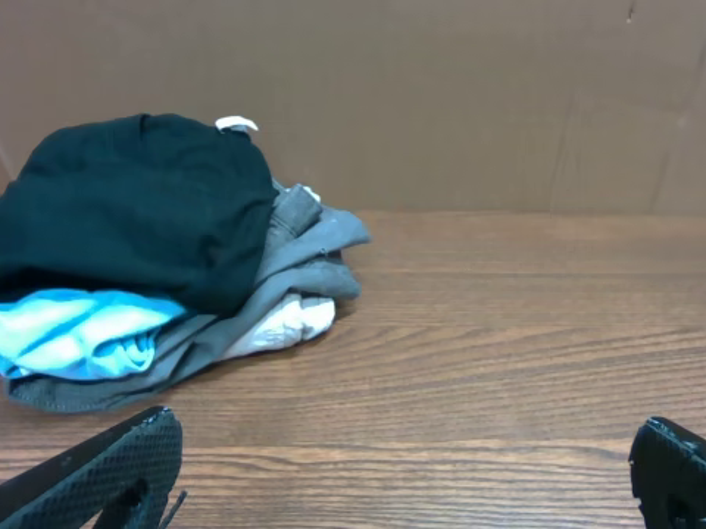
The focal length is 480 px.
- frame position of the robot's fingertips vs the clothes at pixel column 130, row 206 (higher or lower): lower
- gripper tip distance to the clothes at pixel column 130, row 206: 29.3 centimetres
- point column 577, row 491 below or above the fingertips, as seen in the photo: below
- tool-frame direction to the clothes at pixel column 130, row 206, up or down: down
